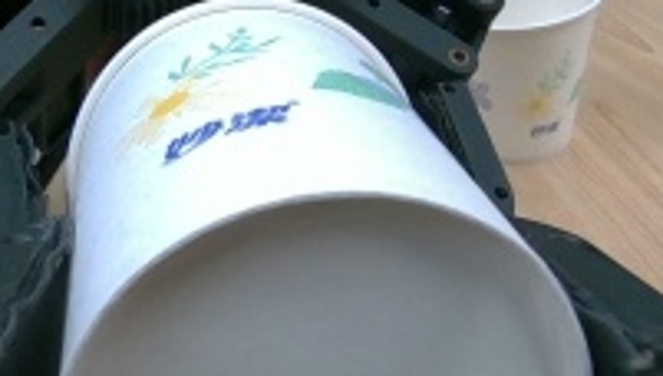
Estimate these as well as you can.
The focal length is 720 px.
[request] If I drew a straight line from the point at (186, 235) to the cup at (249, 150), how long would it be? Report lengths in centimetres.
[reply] Close to 1.2 centimetres.
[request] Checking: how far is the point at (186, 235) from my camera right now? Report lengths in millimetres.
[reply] Roughly 62 millimetres from the viewpoint.
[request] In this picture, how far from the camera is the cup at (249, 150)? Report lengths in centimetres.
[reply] 7.0 centimetres.
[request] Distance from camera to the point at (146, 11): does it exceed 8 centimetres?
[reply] Yep.
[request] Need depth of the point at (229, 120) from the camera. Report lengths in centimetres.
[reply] That's 7.6 centimetres.
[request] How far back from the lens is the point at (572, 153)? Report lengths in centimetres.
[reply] About 38.9 centimetres from the camera.
